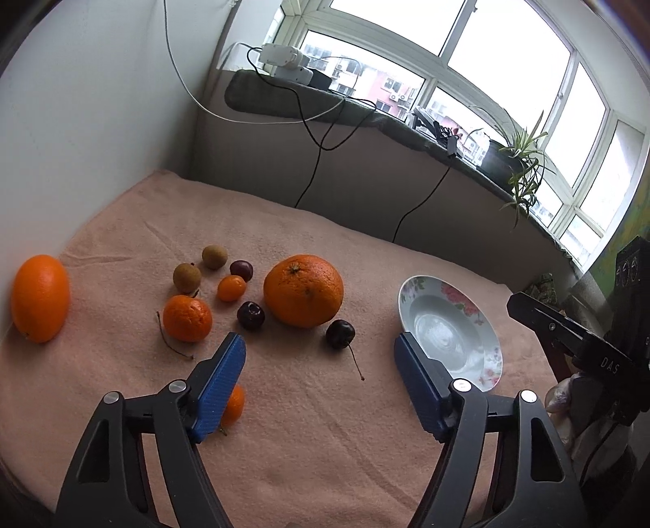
1. How wide do my fingers need to spread to hold the fruit?
Options: 3 inches | 4 inches
3 inches
2. Could you check which is nearer to the camera, the cloth or the fruit?
Options: the cloth | the fruit
the cloth
3. What is the distance between the cloth seen at column 284, row 427 and the fruit seen at column 303, row 291, measured point to point?
Options: 7 inches | 3 inches | 4 inches
4 inches
